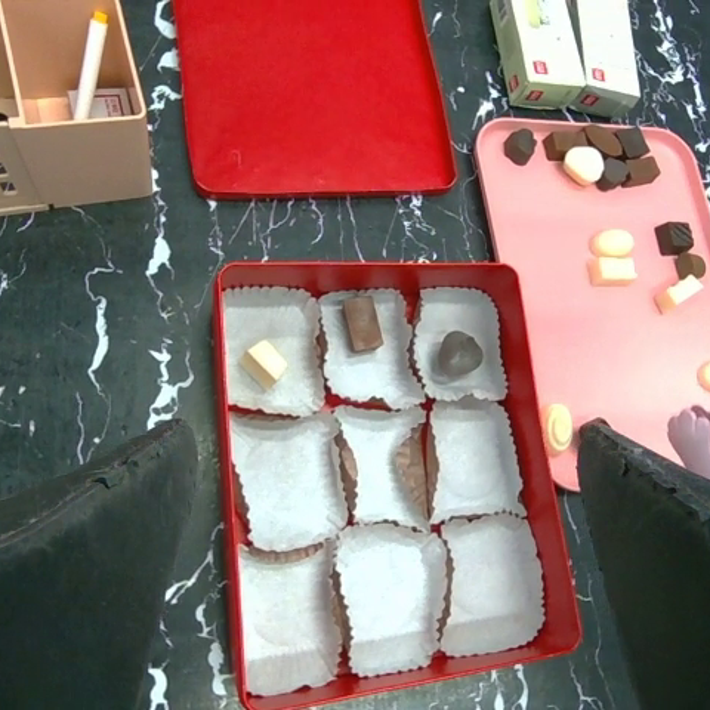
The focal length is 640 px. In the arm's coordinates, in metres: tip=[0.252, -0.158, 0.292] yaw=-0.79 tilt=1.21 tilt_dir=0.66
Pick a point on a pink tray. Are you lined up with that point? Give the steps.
Pink tray: at (617, 354)
Where the gripper would land, going straight down: (261, 518)
Offset right in the image ≈ 0.271 m
Offset up in the image ≈ 0.133 m
Image right, in the arm's axes = (cos(yaw), sin(yaw)) = (cos(-0.79), sin(-0.79)) = (0.704, -0.710)
Image up, in the arm's axes = (-sin(yaw), cos(yaw)) = (0.710, 0.704)
Move = offset right · image right + offset up · image up = 0.271 · (0.704, -0.710) + 0.133 · (0.710, 0.704) = (0.285, -0.099) m
Goal = tip + move = (0.252, -0.158) + (0.285, -0.099) = (0.537, -0.257) m
Length of the move = √(0.285² + (-0.099)²) = 0.302 m
Lined up (within 0.02 m)? 0.302 ≥ 0.02, so no
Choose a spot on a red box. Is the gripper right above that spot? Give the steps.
Red box: at (321, 277)
Where the gripper would land, going straight down: (261, 518)
Offset right in the image ≈ 0.025 m
Offset up in the image ≈ 0.150 m
Image right, in the arm's axes = (cos(yaw), sin(yaw)) = (cos(-0.79), sin(-0.79)) = (0.704, -0.710)
Image up, in the arm's axes = (-sin(yaw), cos(yaw)) = (0.710, 0.704)
Move = offset right · image right + offset up · image up = 0.025 · (0.704, -0.710) + 0.150 · (0.710, 0.704) = (0.124, 0.088) m
Goal = tip + move = (0.252, -0.158) + (0.124, 0.088) = (0.376, -0.070) m
Length of the move = √(0.124² + 0.088²) = 0.152 m
Lined up (within 0.02 m)? 0.152 ≥ 0.02, so no
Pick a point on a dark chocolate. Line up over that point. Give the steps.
Dark chocolate: at (522, 144)
Where the gripper would land, going straight down: (261, 518)
Offset right in the image ≈ 0.189 m
Offset up in the image ≈ 0.299 m
Image right, in the arm's axes = (cos(yaw), sin(yaw)) = (cos(-0.79), sin(-0.79)) = (0.704, -0.710)
Image up, in the arm's axes = (-sin(yaw), cos(yaw)) = (0.710, 0.704)
Move = offset right · image right + offset up · image up = 0.189 · (0.704, -0.710) + 0.299 · (0.710, 0.704) = (0.345, 0.076) m
Goal = tip + move = (0.252, -0.158) + (0.345, 0.076) = (0.597, -0.082) m
Length of the move = √(0.345² + 0.076²) = 0.353 m
Already lined up (within 0.02 m)? 0.353 ≥ 0.02, so no
